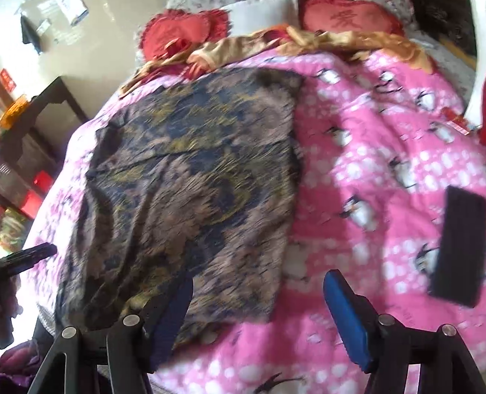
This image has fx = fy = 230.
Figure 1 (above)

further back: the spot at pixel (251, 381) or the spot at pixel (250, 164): spot at pixel (250, 164)
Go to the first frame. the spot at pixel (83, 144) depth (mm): 552
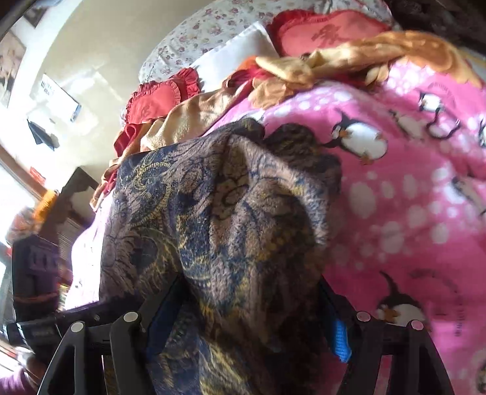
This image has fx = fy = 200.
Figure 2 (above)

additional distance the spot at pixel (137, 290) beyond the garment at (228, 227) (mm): 35
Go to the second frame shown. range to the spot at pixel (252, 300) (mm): 76
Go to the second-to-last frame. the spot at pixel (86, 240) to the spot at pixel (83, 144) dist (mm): 366
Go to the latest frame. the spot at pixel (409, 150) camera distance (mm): 110
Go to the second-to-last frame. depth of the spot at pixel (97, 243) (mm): 321
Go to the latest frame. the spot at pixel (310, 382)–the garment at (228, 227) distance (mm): 102
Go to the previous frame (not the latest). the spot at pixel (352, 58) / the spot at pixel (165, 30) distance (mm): 778
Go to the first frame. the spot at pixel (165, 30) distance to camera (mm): 778
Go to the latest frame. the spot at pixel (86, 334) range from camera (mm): 55
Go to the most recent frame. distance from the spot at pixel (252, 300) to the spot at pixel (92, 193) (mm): 2170
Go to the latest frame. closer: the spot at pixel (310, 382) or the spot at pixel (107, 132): spot at pixel (310, 382)
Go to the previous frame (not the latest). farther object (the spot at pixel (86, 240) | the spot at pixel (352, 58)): spot at pixel (352, 58)
